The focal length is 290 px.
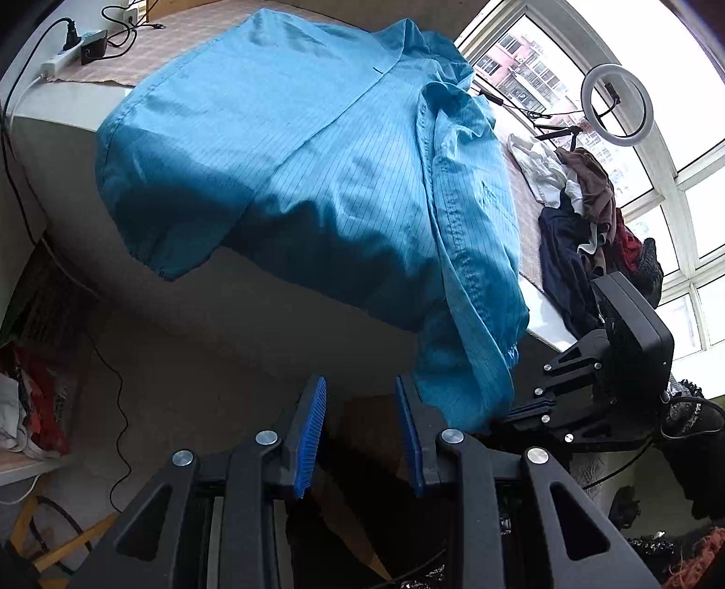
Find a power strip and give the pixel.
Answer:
[54,62]

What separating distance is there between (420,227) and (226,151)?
0.520 feet

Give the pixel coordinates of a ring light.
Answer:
(617, 106)

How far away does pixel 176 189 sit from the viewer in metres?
0.161

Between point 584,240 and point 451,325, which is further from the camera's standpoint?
point 584,240

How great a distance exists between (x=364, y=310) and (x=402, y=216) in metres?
0.088

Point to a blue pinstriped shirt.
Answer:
(319, 154)

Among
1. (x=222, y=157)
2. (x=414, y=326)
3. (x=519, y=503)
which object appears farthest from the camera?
(x=414, y=326)

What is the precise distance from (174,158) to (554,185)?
56.6 cm

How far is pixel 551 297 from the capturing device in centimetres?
30.7

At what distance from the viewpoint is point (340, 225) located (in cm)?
19.6

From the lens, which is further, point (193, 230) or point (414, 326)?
point (414, 326)

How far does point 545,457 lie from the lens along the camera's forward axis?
2.08 inches

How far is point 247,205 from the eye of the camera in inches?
7.05

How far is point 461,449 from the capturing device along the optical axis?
0.062 metres

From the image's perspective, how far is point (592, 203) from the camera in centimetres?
36.2

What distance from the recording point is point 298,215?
0.189 m

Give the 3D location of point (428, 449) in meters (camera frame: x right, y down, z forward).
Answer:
(0.017, 0.040, 0.065)

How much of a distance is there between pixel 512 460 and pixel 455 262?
169 mm

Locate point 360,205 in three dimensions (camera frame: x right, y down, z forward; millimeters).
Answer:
(-2, -65, 204)
